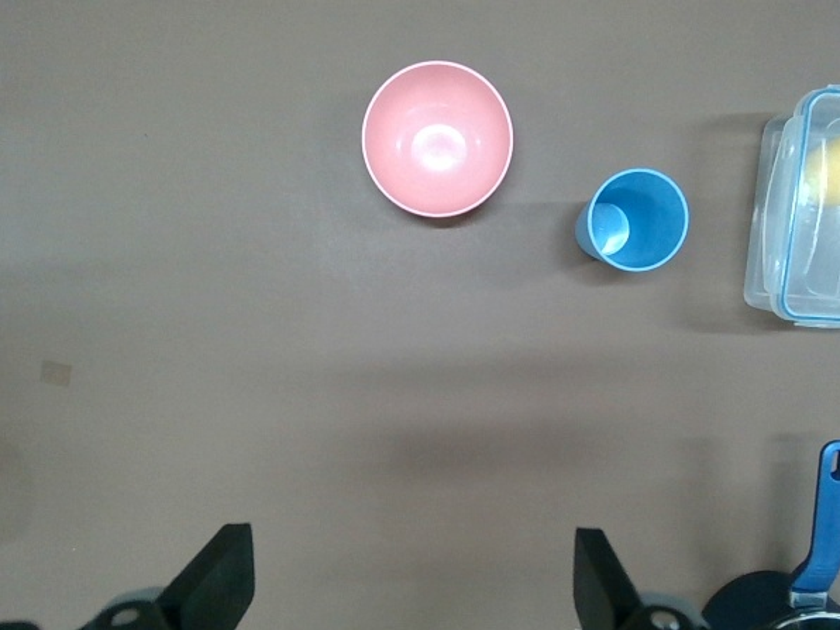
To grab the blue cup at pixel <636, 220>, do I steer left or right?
Should be right.
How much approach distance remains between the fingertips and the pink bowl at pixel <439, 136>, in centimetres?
Estimated 38.6 centimetres.
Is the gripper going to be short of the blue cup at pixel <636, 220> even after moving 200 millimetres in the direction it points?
Yes.
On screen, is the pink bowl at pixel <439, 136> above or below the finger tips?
The pink bowl at pixel <439, 136> appears above the finger tips in the frame.
